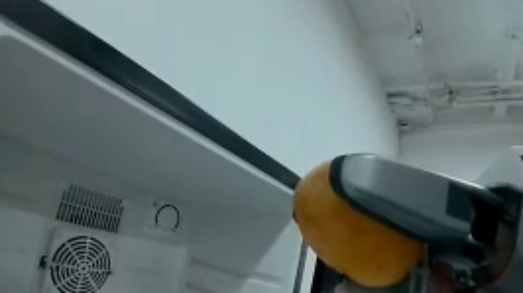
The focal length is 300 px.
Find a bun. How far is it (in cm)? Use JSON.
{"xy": [350, 225], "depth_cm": 15.8}
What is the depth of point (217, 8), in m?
1.007
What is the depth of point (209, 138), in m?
0.247
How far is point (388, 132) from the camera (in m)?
3.021
